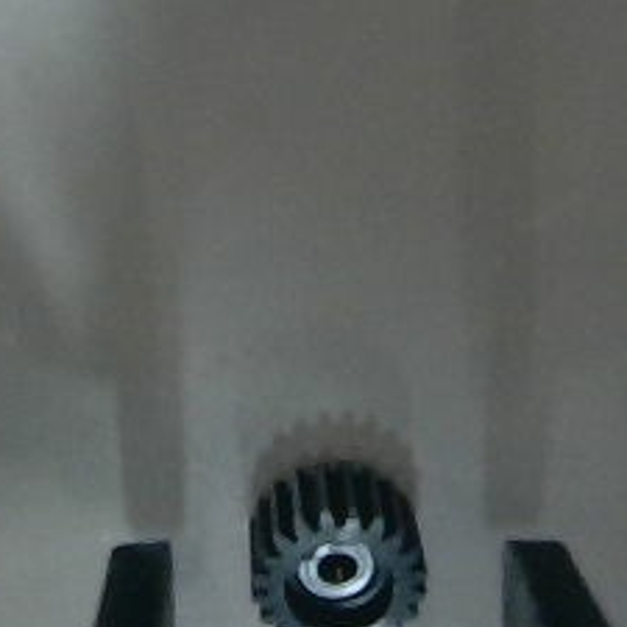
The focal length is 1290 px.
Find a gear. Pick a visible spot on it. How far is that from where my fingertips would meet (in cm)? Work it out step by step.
Where the fingertips would meet: at (336, 619), depth: about 16.0 cm
Gear: at (335, 539), depth: about 15.6 cm
Forward = object depth - fingertip depth = 15.6 - 16.0 = -0.4 cm
Right of the fingertips: about 0.0 cm
Down from the fingertips: about -1.1 cm
Distance = sqrt(forward^2 + right^2 + down^2) = sqrt((-0.4)^2 + 0.0^2 + (-1.1)^2) = 1.2 cm
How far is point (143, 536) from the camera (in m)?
0.166
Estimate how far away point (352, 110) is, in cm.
14.6
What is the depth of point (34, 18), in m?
0.141
